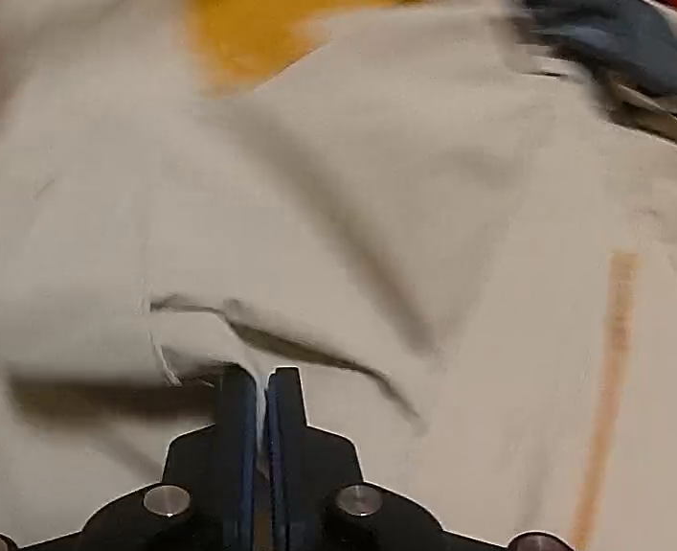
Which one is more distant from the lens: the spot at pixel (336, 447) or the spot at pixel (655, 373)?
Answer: The spot at pixel (655, 373).
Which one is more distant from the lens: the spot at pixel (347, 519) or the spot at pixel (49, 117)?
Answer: The spot at pixel (49, 117).
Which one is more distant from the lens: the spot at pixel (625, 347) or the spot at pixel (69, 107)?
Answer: The spot at pixel (625, 347).
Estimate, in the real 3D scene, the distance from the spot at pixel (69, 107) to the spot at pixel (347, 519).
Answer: Roughly 6.6 inches.
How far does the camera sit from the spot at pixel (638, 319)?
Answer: Roughly 9.8 inches.
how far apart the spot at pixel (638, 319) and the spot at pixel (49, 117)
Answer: Roughly 10.2 inches.
